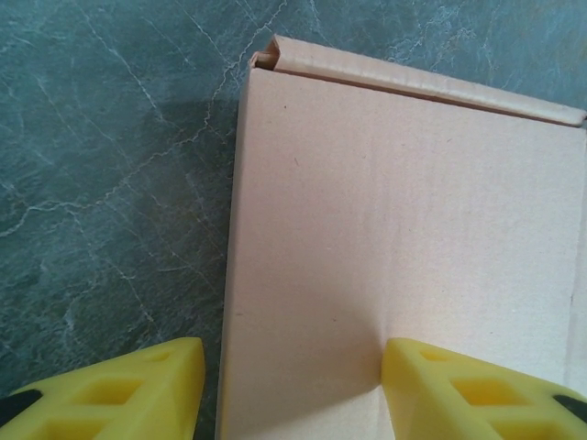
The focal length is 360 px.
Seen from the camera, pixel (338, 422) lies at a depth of 9 cm.
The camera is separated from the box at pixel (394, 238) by 9 cm.
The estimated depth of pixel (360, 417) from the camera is 9 cm.
